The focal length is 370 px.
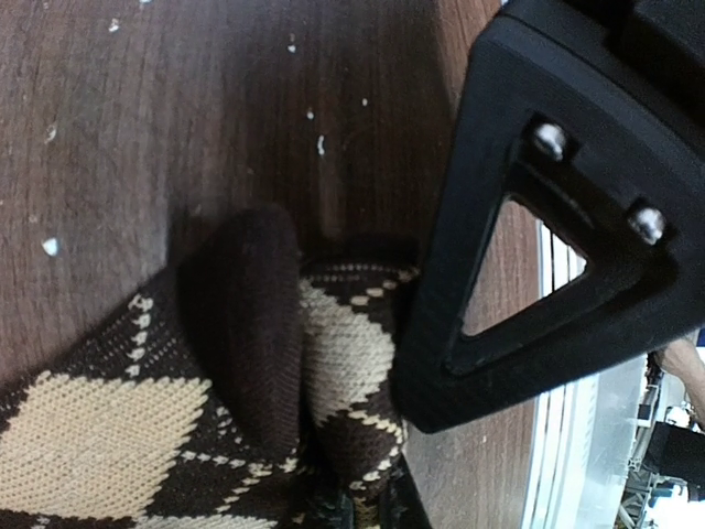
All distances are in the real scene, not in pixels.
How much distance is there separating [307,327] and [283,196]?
0.033 m

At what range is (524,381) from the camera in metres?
0.066

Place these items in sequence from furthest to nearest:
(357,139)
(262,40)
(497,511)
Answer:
(497,511), (357,139), (262,40)

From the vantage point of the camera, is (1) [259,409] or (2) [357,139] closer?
(1) [259,409]

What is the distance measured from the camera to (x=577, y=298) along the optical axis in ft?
0.218

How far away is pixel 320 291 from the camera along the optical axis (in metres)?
0.074

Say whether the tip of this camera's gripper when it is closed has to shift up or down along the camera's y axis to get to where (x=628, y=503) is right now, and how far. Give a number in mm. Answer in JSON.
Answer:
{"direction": "down", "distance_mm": 1845}

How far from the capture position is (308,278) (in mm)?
76

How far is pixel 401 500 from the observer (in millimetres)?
68

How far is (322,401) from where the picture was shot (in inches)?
2.88

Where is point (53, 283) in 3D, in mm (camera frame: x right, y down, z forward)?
(-58, 2, 53)

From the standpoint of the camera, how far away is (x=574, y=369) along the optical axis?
6.1 cm

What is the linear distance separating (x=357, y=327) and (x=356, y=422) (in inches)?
0.77

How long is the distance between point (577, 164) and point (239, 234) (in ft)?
0.193

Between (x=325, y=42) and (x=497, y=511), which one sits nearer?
(x=325, y=42)

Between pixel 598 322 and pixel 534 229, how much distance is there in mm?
136

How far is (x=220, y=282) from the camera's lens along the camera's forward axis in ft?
0.205

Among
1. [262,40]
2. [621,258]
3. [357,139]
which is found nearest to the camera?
[621,258]

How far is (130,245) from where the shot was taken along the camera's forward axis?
6.4cm

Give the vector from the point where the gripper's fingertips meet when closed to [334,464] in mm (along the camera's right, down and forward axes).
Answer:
(-7, -12, -20)

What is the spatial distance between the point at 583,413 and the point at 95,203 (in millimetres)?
315

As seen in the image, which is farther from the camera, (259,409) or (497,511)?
(497,511)

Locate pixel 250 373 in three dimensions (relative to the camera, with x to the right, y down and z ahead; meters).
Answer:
(-0.020, 0.018, 0.064)

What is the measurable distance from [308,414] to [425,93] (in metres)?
0.113

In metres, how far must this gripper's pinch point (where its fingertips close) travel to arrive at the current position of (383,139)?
0.096

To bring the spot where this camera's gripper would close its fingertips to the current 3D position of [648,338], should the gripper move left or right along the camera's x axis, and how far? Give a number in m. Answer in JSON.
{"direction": "right", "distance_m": 0.049}

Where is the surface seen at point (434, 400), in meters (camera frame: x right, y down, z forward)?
(0.016, 0.027, 0.076)
